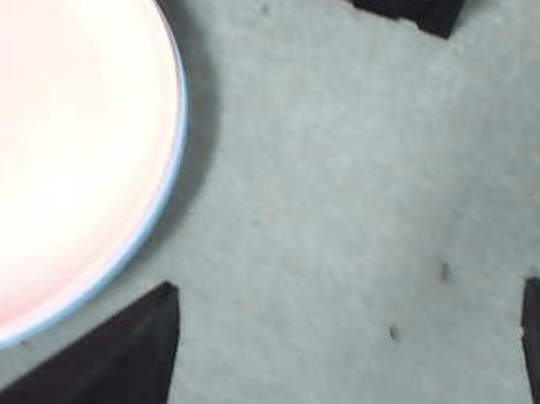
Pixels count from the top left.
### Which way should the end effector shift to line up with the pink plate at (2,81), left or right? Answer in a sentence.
Relative to the end effector, the pink plate at (2,81) falls on the left.

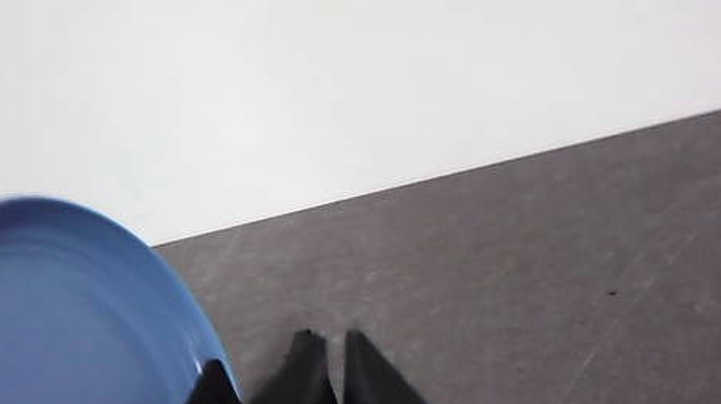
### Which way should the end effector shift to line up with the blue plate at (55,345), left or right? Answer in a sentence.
Relative to the end effector, the blue plate at (55,345) falls on the left.

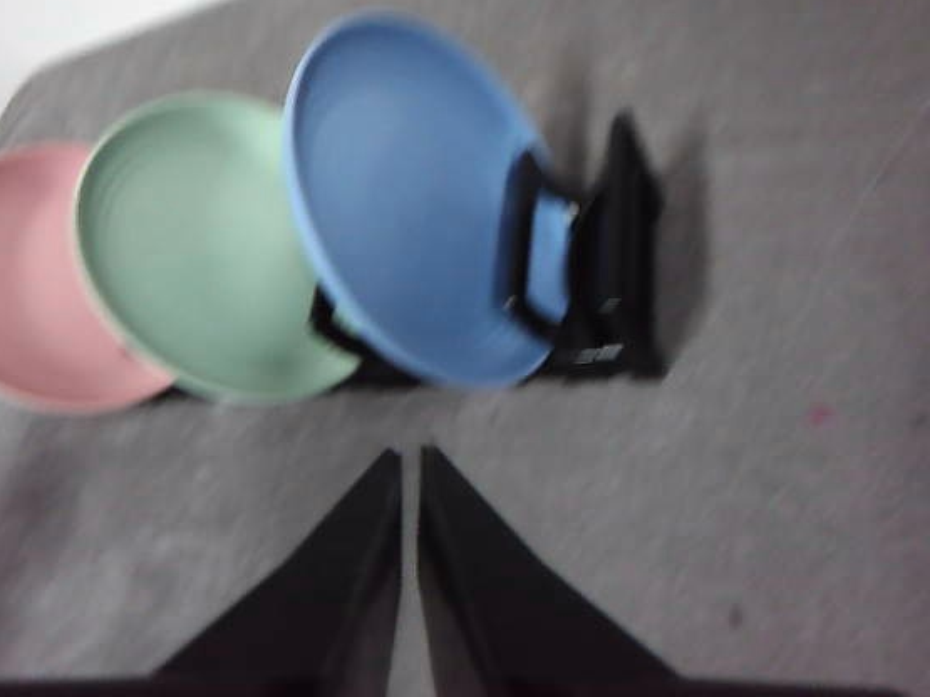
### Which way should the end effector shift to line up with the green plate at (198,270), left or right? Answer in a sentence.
Relative to the end effector, the green plate at (198,270) falls on the left.

